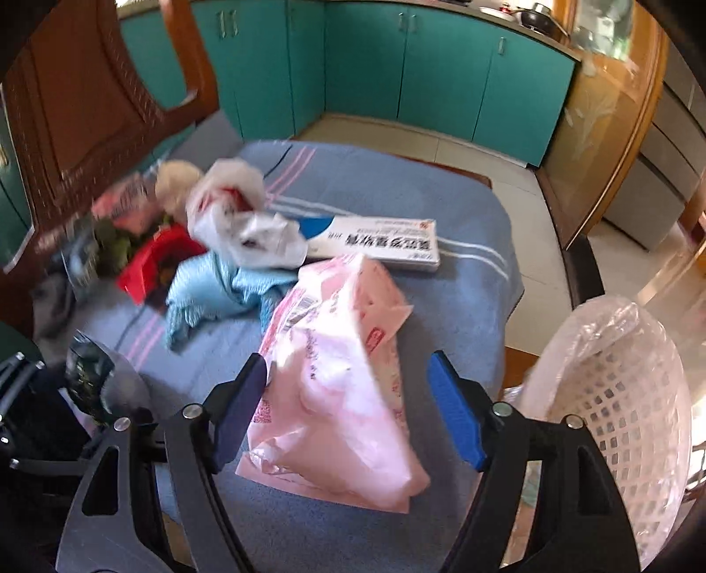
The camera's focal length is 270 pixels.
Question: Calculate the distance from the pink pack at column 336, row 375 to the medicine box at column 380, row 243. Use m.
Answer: Approximately 0.108 m

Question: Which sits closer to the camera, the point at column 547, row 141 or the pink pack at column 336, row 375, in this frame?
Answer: The pink pack at column 336, row 375

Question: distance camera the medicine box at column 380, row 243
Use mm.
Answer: Approximately 186 mm

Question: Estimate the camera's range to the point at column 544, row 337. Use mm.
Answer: Approximately 641 mm

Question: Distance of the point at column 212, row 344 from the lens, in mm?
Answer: Approximately 164 mm

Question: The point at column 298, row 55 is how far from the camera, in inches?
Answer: Approximately 34.1 in

